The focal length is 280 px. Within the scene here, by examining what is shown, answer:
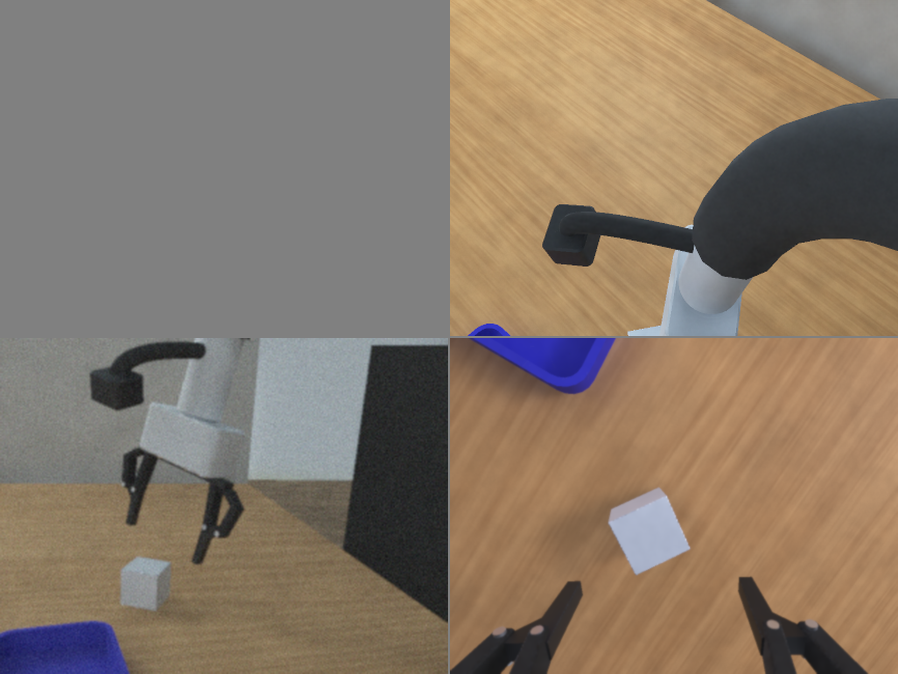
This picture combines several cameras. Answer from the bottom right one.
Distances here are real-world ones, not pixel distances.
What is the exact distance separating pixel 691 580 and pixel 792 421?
0.446 feet

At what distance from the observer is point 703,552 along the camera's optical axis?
0.673ft

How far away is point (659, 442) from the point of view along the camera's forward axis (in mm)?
184

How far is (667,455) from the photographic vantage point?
0.186 metres

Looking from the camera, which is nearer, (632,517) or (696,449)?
(632,517)

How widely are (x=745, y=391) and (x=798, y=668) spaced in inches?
9.21

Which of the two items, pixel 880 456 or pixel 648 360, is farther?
pixel 880 456

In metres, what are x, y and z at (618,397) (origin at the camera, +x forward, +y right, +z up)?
(0.174, -0.035, 0.068)

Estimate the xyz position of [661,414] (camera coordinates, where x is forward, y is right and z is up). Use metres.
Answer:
(0.180, -0.008, 0.059)

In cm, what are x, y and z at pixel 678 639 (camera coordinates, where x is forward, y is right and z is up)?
(21.7, 0.4, -10.4)

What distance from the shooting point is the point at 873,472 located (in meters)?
0.216

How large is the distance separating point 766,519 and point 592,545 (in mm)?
128

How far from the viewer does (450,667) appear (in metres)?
0.191

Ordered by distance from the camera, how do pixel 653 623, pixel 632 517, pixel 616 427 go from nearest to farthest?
pixel 632 517 → pixel 616 427 → pixel 653 623

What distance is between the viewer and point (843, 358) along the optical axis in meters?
0.193

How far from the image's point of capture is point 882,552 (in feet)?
0.764

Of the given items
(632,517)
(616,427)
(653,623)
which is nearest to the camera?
(632,517)

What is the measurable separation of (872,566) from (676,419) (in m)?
0.204

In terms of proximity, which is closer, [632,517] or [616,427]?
[632,517]

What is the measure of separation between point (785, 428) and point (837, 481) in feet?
0.200

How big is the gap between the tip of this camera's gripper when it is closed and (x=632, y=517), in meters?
0.040

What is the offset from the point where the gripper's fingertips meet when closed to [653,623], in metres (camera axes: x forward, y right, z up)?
(0.063, -0.007, -0.046)

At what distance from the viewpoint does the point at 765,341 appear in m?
0.182

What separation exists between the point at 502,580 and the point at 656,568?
10.3 centimetres

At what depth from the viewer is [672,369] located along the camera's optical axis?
0.176 metres

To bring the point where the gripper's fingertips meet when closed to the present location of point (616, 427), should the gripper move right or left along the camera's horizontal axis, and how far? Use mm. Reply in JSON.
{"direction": "left", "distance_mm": 30}

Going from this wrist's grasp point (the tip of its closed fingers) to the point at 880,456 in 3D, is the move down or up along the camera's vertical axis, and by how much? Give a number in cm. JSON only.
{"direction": "up", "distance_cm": 8.1}
